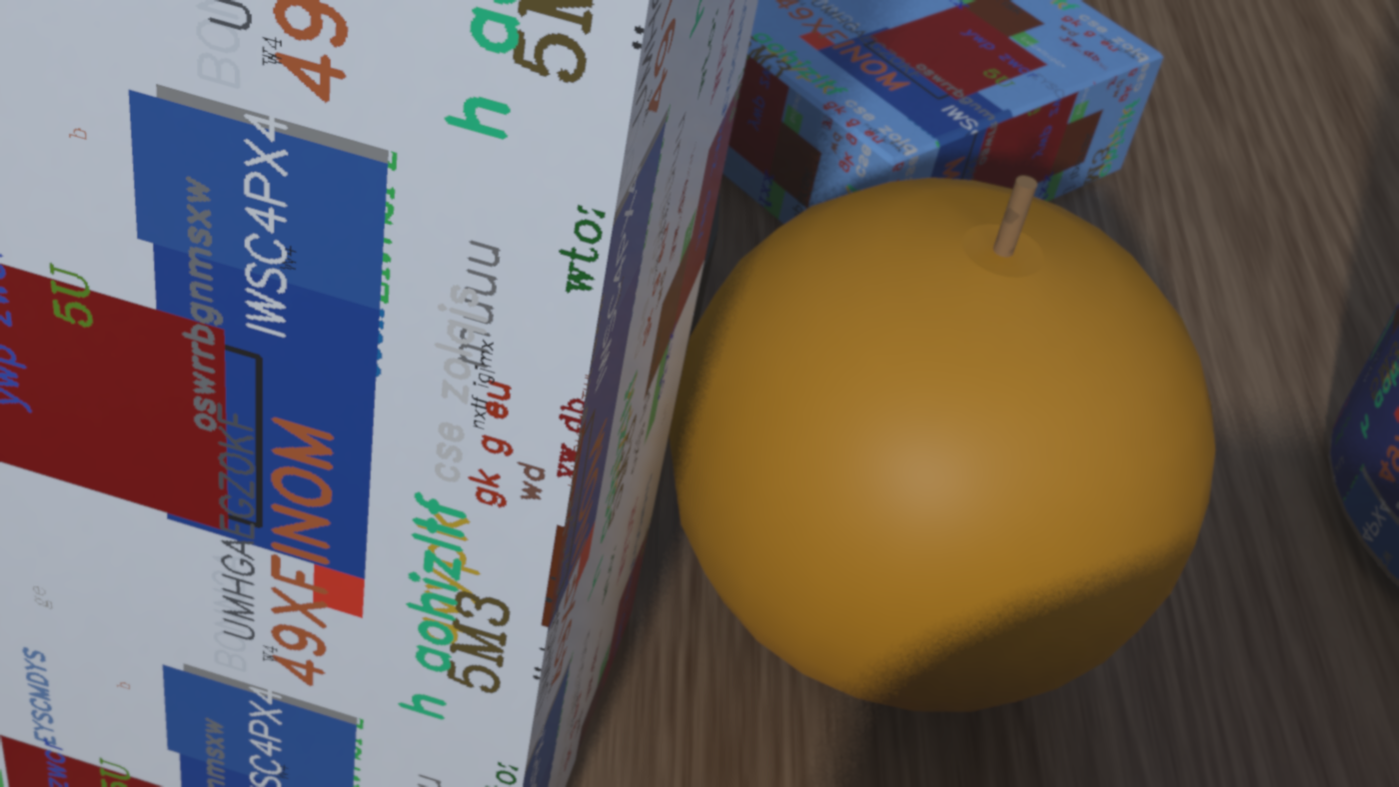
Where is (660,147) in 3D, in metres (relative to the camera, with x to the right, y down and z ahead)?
(-0.003, -0.020, 0.149)

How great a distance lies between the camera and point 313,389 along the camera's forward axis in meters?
0.16

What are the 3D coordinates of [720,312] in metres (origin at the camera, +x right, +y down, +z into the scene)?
(0.003, -0.010, 0.231)

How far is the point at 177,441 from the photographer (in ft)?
0.54

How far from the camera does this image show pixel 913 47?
325 millimetres

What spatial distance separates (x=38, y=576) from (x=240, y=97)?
0.222ft

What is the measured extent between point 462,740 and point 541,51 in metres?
0.08

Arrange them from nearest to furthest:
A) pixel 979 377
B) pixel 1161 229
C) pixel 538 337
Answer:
pixel 538 337 < pixel 979 377 < pixel 1161 229

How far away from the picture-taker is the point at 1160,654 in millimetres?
265

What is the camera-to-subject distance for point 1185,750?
0.828 feet

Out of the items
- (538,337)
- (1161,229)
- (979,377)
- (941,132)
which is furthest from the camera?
(1161,229)

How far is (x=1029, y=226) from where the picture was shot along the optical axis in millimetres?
226

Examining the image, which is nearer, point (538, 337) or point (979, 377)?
point (538, 337)

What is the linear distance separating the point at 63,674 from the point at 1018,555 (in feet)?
0.34

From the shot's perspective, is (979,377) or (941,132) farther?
(941,132)

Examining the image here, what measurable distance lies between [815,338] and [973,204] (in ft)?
0.10

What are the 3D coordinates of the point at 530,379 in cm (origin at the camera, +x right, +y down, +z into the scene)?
(-1.4, -0.1, 14.9)

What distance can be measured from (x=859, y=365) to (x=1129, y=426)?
1.27 inches

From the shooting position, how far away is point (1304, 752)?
25.6cm

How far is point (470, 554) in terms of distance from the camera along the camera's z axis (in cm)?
16.4

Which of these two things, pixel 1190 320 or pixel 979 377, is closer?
pixel 979 377

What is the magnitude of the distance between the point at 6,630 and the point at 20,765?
0.078 ft

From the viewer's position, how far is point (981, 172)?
1.048 ft
